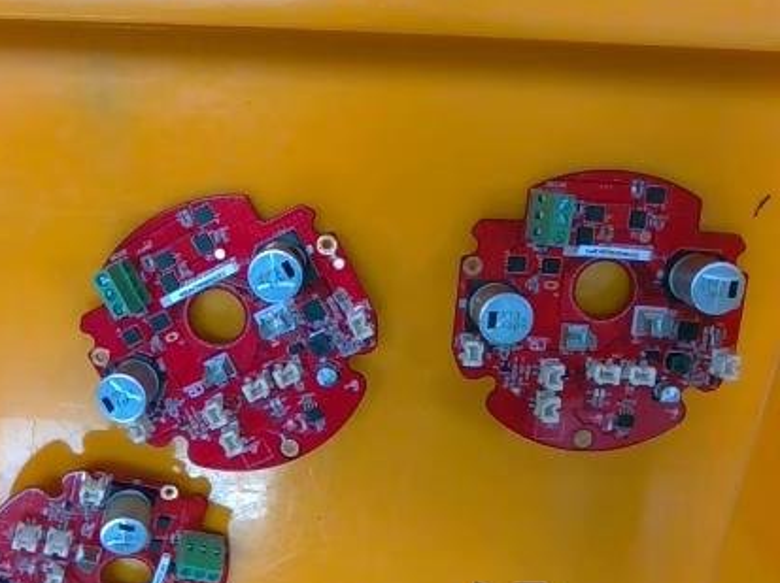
**Which one is closer to the lens, the small red circuit board at column 29, row 549 or the metal cylinder at column 712, row 285, in this image? Return JSON.**
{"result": "metal cylinder"}

